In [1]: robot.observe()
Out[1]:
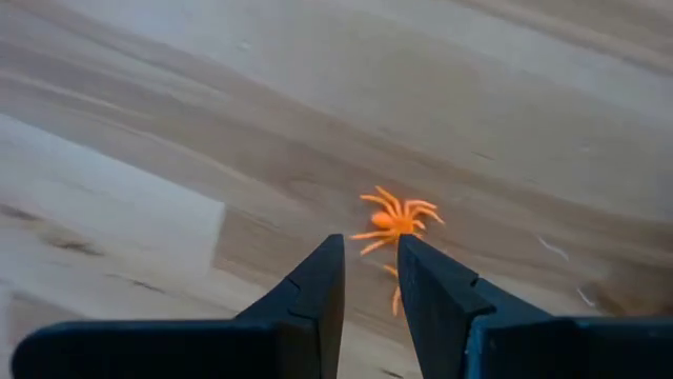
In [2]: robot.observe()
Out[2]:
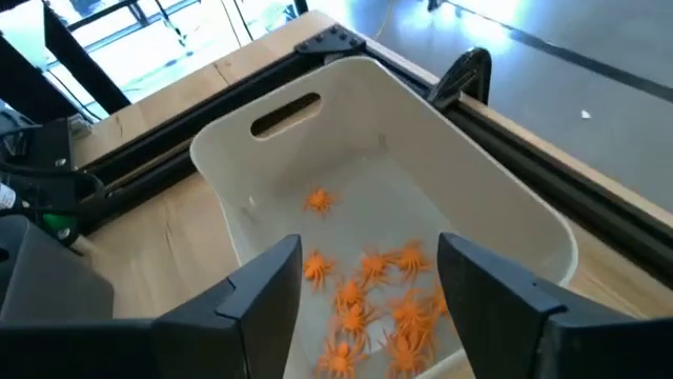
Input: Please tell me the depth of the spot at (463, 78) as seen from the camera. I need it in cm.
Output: about 28.6 cm
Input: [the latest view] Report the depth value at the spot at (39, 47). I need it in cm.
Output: about 65.6 cm
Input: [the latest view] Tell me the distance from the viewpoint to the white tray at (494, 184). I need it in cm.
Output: about 17.0 cm
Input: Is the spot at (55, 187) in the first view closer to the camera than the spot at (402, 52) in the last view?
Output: yes
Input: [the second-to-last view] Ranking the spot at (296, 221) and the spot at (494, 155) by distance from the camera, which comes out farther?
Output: the spot at (296, 221)
